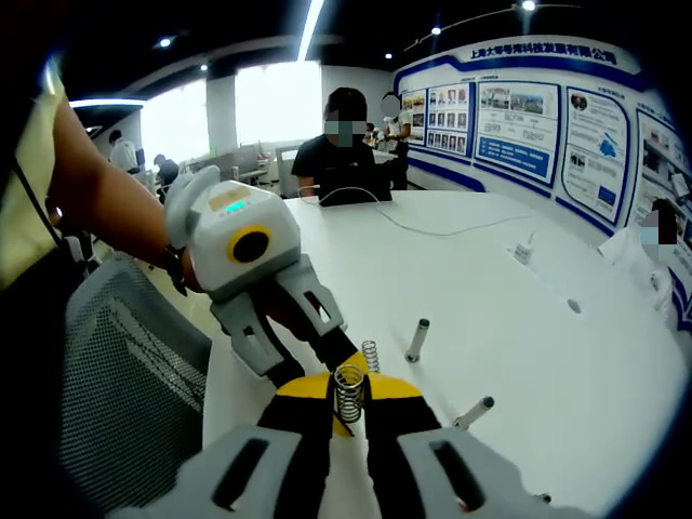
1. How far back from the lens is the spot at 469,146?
2.36 metres
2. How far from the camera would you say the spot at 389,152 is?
2.19 metres
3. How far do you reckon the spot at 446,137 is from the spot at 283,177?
2.73 metres
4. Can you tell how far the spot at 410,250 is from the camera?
0.43 metres
